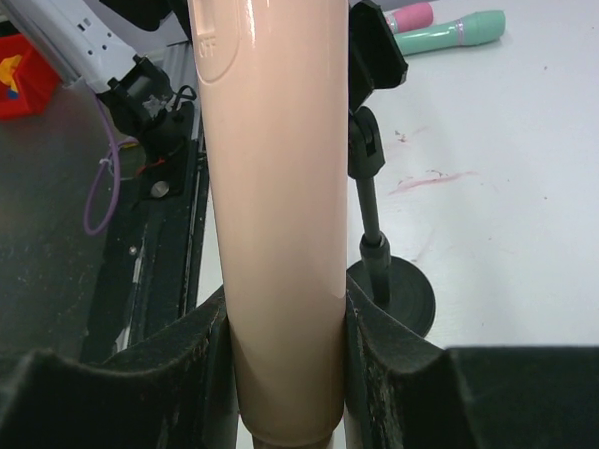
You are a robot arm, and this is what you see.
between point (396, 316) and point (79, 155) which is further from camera Point (79, 155)
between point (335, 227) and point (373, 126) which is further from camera Point (373, 126)
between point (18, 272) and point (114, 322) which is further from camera Point (18, 272)
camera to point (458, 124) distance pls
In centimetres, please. 53.5 centimetres
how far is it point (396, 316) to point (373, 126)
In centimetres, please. 25.0 centimetres
